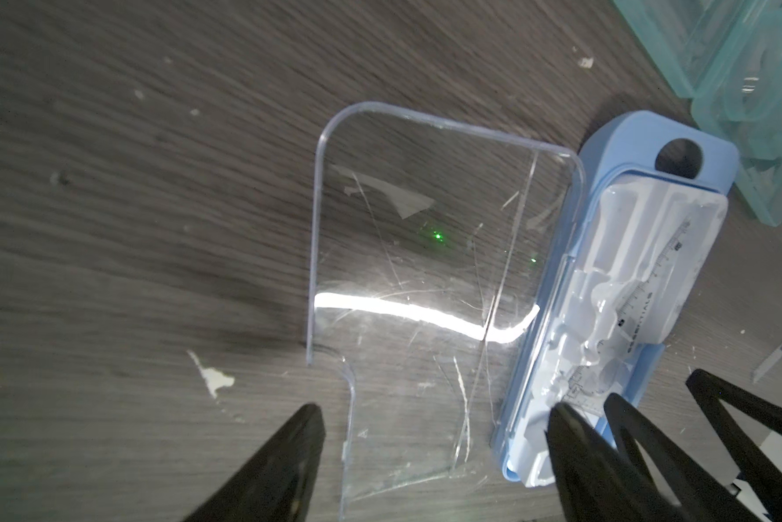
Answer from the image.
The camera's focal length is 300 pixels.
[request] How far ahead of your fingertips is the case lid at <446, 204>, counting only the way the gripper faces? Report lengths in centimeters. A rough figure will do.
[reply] about 5 centimeters
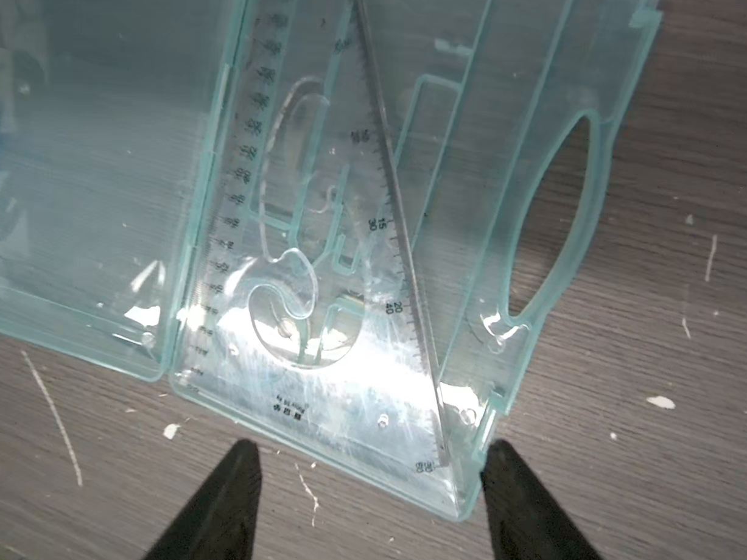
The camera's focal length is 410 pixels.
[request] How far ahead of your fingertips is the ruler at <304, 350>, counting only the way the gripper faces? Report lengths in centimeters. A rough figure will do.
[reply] about 8 centimeters
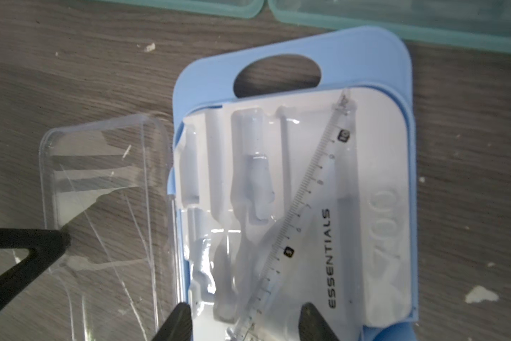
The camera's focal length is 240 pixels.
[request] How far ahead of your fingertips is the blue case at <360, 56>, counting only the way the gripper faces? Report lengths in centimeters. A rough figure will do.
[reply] about 4 centimeters
